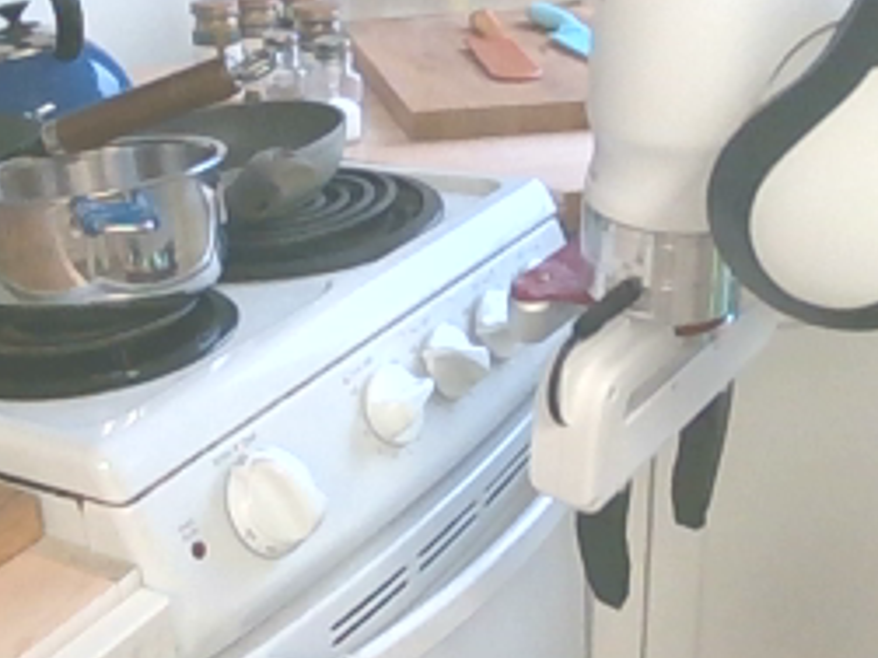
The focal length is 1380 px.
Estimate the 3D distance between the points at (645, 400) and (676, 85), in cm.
15.3
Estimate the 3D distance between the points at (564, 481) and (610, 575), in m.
0.103
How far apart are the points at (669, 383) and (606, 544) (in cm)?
9.3
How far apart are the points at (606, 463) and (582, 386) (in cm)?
4.3
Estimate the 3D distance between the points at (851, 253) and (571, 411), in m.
0.167
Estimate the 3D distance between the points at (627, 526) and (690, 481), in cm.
9.2
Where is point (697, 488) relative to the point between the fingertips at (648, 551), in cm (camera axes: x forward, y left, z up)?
1.1, -3.0, 3.3
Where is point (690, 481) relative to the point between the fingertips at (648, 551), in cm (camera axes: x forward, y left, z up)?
1.2, -2.6, 3.7
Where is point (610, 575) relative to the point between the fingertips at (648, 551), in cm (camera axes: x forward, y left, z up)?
-4.7, 2.9, -0.5
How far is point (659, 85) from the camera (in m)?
0.587
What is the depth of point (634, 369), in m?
0.629
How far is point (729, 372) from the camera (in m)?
0.727
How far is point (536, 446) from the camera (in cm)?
64.1
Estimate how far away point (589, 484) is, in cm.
63.1
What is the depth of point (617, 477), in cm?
65.0
